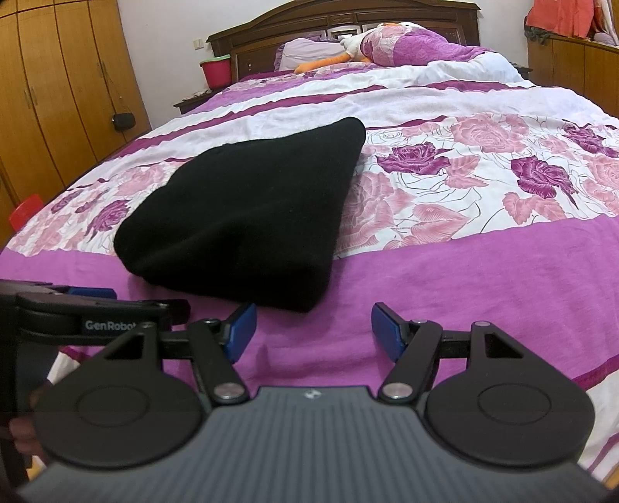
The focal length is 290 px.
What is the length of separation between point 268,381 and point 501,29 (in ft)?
8.691

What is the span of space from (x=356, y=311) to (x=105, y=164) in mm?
999

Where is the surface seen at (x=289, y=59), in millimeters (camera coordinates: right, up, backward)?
(-167, 1263, -1745)

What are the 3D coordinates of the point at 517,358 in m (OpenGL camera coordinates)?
(0.058, -0.034, -0.061)

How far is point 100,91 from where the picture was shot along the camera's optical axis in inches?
67.24

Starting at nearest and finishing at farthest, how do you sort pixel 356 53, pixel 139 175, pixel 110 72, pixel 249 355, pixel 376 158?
pixel 249 355, pixel 376 158, pixel 139 175, pixel 356 53, pixel 110 72

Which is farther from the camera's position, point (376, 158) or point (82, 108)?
point (82, 108)

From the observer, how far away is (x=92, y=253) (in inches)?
11.20

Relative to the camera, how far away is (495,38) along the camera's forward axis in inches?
59.69

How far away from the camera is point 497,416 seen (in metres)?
0.041

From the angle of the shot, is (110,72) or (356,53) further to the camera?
(110,72)

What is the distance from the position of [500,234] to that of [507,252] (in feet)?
0.063

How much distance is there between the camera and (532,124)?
0.346 meters

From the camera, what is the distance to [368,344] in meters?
0.156

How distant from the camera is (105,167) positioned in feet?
2.350

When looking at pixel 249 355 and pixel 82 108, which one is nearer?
pixel 249 355

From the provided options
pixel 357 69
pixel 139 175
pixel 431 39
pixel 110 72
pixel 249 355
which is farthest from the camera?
pixel 110 72

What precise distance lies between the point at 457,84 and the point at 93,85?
2.599 metres

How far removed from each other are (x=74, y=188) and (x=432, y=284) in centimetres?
94.5

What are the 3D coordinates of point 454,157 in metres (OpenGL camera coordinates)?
(0.160, 0.092, -0.291)

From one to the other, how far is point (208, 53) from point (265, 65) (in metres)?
0.612

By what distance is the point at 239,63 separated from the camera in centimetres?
189.0

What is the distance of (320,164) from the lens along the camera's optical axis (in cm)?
22.5
